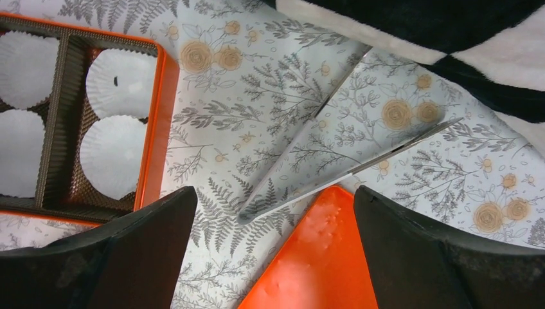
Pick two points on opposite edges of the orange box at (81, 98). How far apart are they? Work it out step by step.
Actual span: about 20.5 cm
Edge pixels: (64, 220), (91, 29)
Apparent span = sqrt((91 - 64)^2 + (220 - 29)^2) = 193 px
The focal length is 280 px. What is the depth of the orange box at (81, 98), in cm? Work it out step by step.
Depth = focal length * actual span / apparent span = 280 * 20.5 / 193 = 29.7 cm
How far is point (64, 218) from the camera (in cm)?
29.3
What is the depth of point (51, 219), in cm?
28.7
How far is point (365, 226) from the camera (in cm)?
13.1
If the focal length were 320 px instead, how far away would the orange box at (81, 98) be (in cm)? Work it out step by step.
Depth = focal length * actual span / apparent span = 320 * 20.5 / 193 = 34.0 cm
